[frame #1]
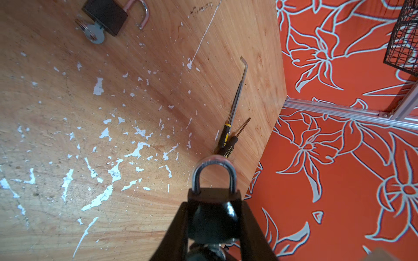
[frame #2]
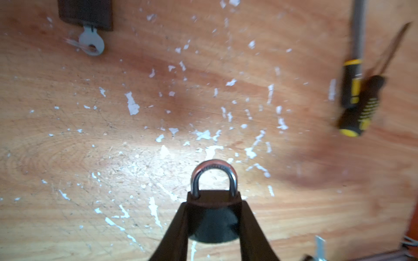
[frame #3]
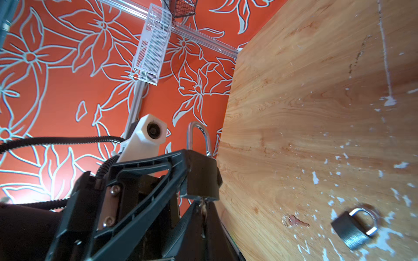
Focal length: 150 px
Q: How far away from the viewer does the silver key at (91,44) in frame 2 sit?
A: approx. 0.12 metres
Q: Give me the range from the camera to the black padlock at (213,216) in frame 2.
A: approx. 0.08 metres
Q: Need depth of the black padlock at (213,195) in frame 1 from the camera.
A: approx. 0.09 metres
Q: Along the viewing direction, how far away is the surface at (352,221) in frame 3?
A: approx. 0.19 metres
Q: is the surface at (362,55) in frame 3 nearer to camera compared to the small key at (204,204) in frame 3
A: no
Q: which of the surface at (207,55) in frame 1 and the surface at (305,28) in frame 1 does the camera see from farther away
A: the surface at (305,28) in frame 1
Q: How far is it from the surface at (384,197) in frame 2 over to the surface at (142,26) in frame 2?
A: approx. 0.51 metres
